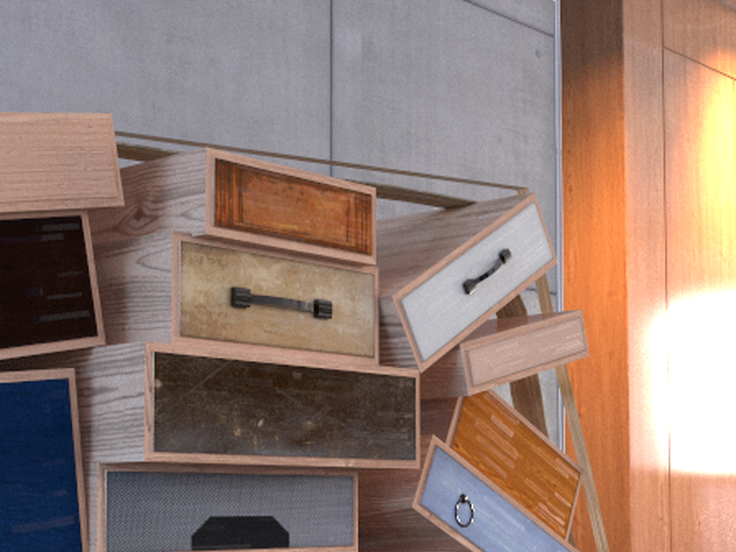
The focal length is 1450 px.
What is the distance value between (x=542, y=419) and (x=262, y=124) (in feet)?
2.97

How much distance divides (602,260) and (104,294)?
334 cm

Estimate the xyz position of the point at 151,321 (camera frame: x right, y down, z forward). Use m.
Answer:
(-0.28, 0.06, 1.90)

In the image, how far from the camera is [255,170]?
1978 mm

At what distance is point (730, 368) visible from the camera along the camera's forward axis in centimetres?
551

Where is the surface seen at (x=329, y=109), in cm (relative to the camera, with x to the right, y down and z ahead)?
(-9, -37, 326)

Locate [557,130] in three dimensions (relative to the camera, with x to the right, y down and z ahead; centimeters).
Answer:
(51, -39, 392)

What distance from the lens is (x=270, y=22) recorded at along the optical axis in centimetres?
316

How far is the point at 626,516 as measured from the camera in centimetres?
490

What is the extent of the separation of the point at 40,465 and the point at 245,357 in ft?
1.01

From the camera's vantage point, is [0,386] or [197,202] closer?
[0,386]

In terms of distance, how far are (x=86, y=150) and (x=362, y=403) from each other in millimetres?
537

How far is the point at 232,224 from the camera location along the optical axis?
76.2 inches

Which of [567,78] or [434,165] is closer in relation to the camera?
[434,165]

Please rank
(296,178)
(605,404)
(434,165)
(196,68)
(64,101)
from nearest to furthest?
(296,178), (64,101), (196,68), (434,165), (605,404)

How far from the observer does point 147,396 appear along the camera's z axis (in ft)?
5.91

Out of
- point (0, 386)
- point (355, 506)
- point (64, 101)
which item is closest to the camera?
point (0, 386)

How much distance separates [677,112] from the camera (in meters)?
5.39

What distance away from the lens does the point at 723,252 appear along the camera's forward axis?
5.56 meters

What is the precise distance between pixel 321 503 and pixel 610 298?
10.1 ft

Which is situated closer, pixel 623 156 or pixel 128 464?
pixel 128 464

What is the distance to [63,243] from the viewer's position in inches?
73.1

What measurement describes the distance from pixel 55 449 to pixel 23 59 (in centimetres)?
108
